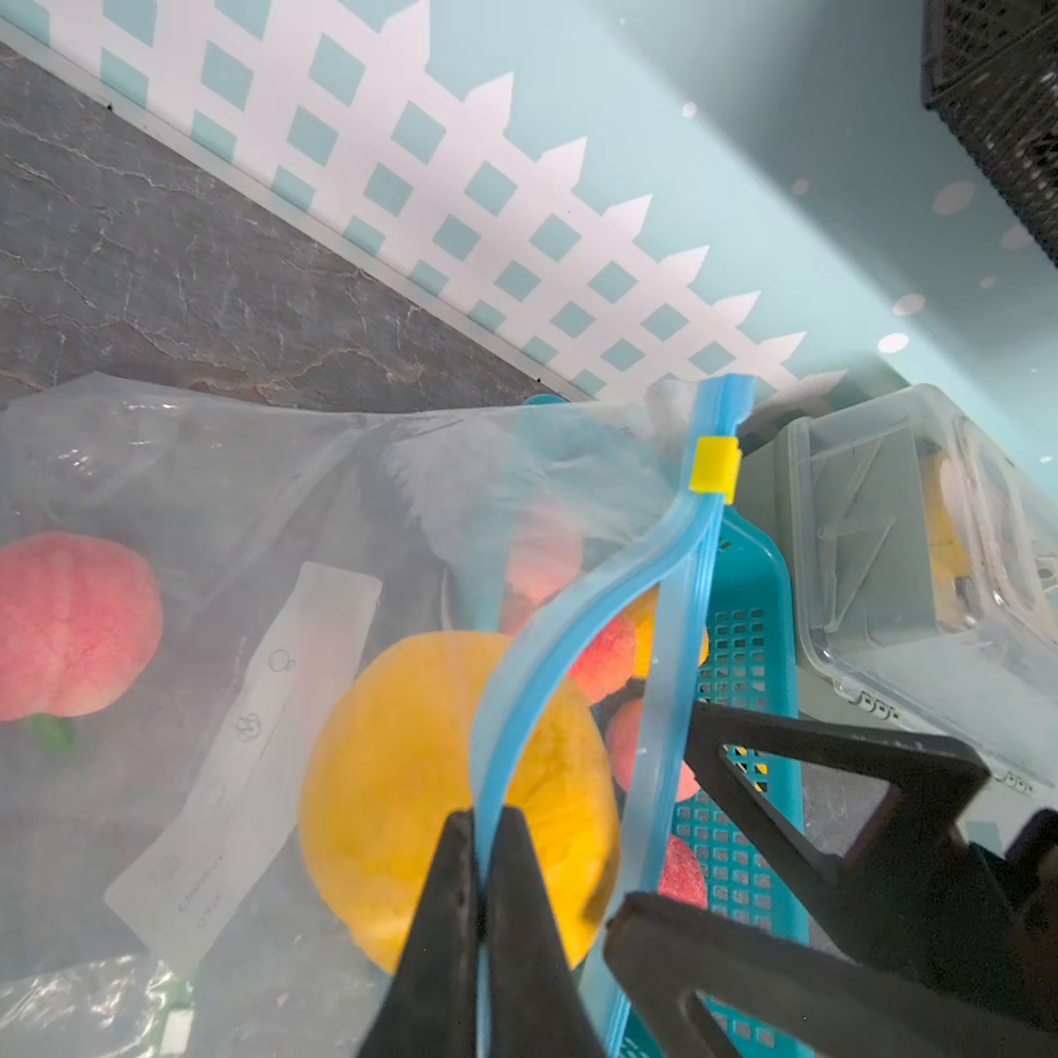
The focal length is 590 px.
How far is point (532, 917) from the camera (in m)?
0.071
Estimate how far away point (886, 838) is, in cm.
16.5
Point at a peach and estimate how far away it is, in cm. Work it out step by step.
Location: (48, 614)
Opposite edges: (38, 534), (50, 713)
Size in pixels = sqrt((50 - 38)^2 + (713 - 534)^2) = 179 px
Real size ≈ 7.9 cm
Depth = focal length * real size / size in pixels = 590 * 7.9 / 179 = 26.0 cm
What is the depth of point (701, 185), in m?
0.408
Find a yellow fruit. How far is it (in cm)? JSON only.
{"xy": [565, 802], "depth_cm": 12.1}
